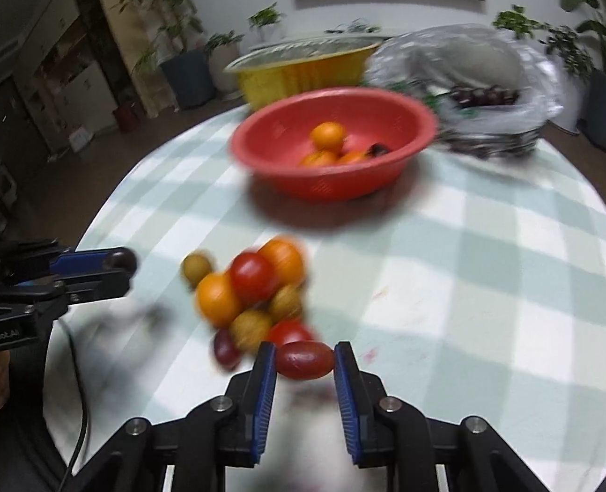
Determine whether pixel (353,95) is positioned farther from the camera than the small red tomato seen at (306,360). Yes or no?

yes

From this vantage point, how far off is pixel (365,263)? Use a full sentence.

The camera depth at pixel (365,263) is 20.4 centimetres.

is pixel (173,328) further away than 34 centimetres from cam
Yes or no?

no

